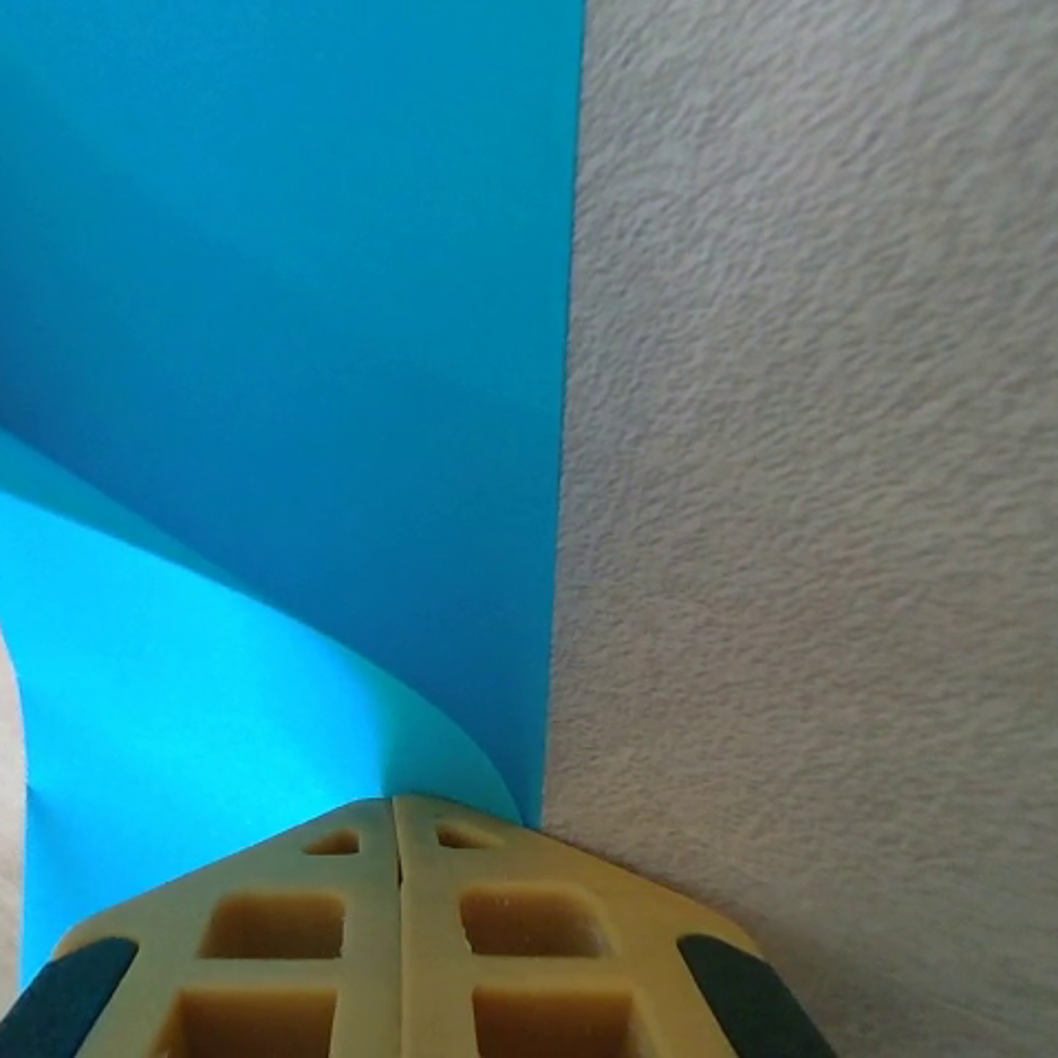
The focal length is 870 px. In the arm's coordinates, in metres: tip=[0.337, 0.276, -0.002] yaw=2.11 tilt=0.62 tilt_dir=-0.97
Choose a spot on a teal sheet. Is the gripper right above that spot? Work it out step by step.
Teal sheet: pixel (199, 274)
Spot straight below the gripper: (413, 836)
Error right in the picture ≈ -0.020 m
Error up in the picture ≈ 0.058 m
Picture right, in the arm's axes = (cos(yaw), sin(yaw)) = (cos(2.11), sin(2.11)) = (-0.513, 0.858)
Picture up, in the arm's axes = (-sin(yaw), cos(yaw)) = (-0.858, -0.513)
Move = error right · picture right + error up · picture up = -0.020 · (-0.513, 0.858) + 0.058 · (-0.858, -0.513) = (-0.040, -0.047) m
Target = tip + move = (0.337, 0.276) + (-0.040, -0.047) = (0.297, 0.229) m
Length of the move = √((-0.040)² + (-0.047)²) = 0.062 m
Lined up (within 0.02 m)? 0.062 ≥ 0.02, so no
